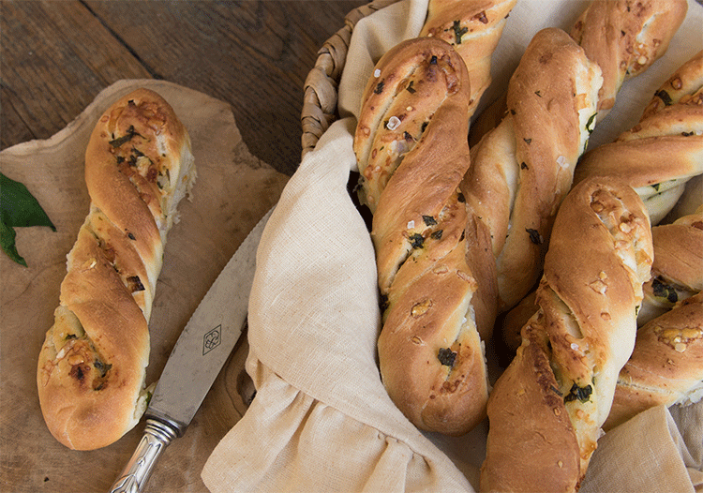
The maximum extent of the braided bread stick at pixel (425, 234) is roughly 19.5 cm.
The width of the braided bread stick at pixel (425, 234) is 5.3 cm.
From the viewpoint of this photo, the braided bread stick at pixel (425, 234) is 35.8 cm away.
